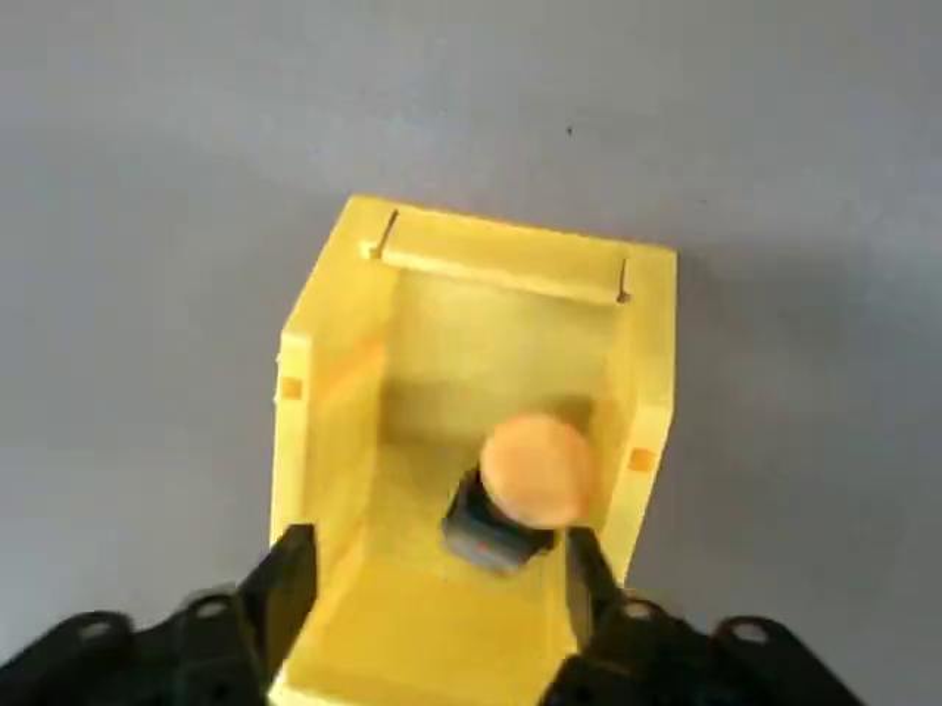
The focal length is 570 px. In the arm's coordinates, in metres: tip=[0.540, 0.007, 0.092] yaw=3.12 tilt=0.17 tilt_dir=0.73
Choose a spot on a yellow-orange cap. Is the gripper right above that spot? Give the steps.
Yellow-orange cap: pixel (529, 478)
Where the gripper would land: (482, 433)
Error right in the image ~ 0.021 m
Error up in the image ~ -0.002 m
Image right, in the arm's axes = (cos(yaw), sin(yaw)) = (cos(3.12), sin(3.12)) = (-1.000, 0.022)
Image up, in the arm's axes = (-sin(yaw), cos(yaw)) = (-0.022, -1.000)
Move = error right * image right + error up * image up = 0.021 * (-1.000, 0.022) + (-0.002) * (-0.022, -1.000) = (-0.021, 0.002) m
Goal = tip + move = (0.540, 0.007) + (-0.021, 0.002) = (0.519, 0.009) m
Distance to move = sqrt((-0.021)**2 + 0.002**2) = 0.021 m
Lined up (within 0.02 m)? 0.021 >= 0.02, so no
